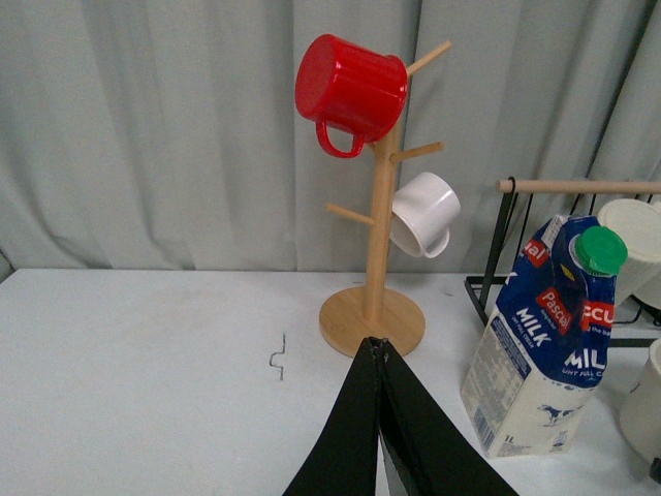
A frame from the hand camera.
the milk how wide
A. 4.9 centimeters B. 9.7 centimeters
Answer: B
